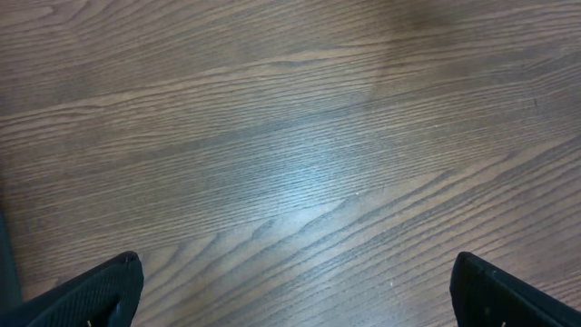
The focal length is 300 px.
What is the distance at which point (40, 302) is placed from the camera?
0.204ft

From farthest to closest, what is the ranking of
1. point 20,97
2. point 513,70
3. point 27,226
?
1. point 513,70
2. point 20,97
3. point 27,226

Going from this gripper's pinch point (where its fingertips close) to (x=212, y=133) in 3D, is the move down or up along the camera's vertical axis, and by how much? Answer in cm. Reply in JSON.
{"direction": "up", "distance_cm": 6.3}

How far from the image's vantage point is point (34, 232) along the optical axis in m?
0.253

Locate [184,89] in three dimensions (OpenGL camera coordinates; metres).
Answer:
(-0.108, 0.076, -0.297)

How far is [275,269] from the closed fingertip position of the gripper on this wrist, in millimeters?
169

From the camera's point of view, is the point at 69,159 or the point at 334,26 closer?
the point at 69,159

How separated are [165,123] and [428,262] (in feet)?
0.908

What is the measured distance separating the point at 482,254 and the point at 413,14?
0.879 ft

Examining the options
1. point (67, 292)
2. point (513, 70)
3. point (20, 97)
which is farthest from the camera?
point (513, 70)

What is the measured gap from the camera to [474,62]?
0.323 m

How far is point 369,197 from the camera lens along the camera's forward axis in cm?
27.5

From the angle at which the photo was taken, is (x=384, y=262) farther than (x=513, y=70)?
No

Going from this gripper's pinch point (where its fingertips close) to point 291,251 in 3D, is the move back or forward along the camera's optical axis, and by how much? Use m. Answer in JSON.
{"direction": "forward", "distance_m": 0.163}

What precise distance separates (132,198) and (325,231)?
0.577 ft

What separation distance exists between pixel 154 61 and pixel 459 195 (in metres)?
0.333

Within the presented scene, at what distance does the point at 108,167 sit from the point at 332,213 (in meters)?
0.211

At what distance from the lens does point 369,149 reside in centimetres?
28.8

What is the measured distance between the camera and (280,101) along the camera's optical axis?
0.298 metres

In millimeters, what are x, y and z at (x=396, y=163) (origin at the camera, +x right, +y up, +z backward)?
(101, 1, -286)

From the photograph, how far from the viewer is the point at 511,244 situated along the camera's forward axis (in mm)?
269

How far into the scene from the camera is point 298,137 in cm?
28.8

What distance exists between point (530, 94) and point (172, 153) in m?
0.379

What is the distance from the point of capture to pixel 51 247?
250mm

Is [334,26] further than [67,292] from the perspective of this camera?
Yes

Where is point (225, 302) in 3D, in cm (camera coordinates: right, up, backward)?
(-5.5, -11.5, -24.4)

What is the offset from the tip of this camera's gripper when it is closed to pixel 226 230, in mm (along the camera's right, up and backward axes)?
(-57, -24, -166)
